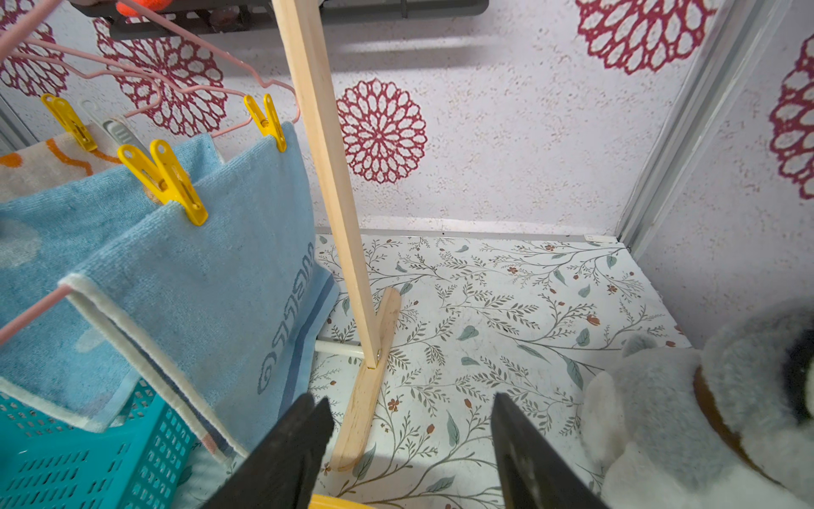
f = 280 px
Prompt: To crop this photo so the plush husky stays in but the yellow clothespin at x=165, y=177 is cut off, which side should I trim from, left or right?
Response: left

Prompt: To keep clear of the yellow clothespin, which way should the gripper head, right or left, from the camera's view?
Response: right

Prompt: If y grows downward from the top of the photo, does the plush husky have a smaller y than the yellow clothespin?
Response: no

